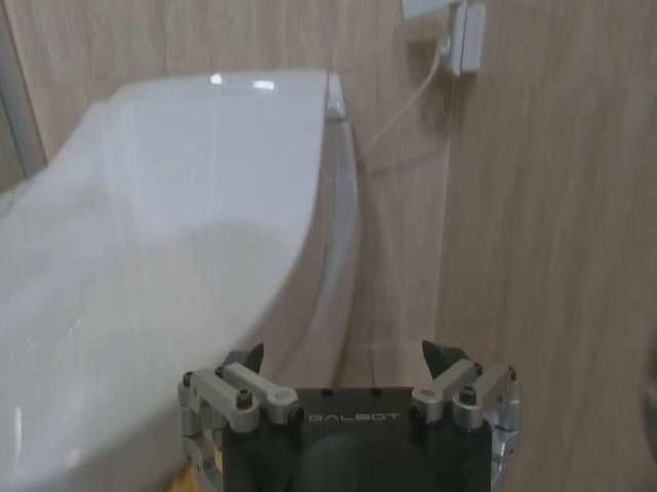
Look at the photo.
Which lies at the greater depth: the spot at (537,338) or the lid at (175,256)? -> The spot at (537,338).
Which lies at the greater depth: the spot at (359,402) or the spot at (553,147)? -> The spot at (553,147).
Which lies at the greater depth: the spot at (15,170) or the spot at (541,29)? -> The spot at (15,170).
Which lies at the greater depth: the spot at (340,163) or the spot at (534,230)? -> The spot at (340,163).
The spot at (534,230) is how far from the lid at (175,256)? -> Approximately 46.1 centimetres.
Distance between the spot at (15,170) and the spot at (553,147) please -> Approximately 113.5 centimetres.
